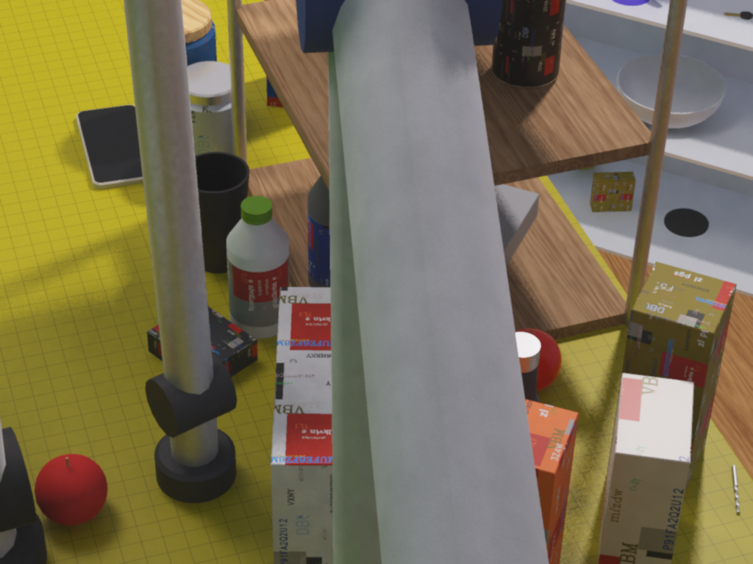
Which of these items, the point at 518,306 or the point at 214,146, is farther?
the point at 214,146

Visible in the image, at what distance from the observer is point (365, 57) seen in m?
0.918

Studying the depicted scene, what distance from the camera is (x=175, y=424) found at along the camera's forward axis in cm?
151.9

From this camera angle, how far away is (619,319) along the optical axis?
1782 mm

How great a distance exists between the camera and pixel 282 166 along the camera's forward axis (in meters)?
1.959

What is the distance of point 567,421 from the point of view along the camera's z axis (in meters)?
1.390

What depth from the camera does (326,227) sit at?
173.1 centimetres

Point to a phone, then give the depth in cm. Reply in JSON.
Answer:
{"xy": [111, 145], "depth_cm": 199.4}

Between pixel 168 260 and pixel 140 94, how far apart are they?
155 millimetres

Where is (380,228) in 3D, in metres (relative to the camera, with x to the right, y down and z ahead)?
(0.002, -0.026, 0.865)

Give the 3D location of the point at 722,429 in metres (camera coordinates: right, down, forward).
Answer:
(0.586, 0.251, 2.989)

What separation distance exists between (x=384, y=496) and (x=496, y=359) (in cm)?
8.3

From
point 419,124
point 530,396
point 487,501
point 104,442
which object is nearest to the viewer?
point 487,501

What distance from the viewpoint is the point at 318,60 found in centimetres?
174.0

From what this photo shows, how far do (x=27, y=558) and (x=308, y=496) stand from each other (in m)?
0.252

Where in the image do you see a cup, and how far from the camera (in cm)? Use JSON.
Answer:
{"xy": [219, 203], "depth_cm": 176.7}

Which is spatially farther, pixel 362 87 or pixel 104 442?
pixel 104 442

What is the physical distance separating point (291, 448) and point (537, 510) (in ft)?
2.105

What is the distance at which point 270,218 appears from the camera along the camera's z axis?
169.5 centimetres
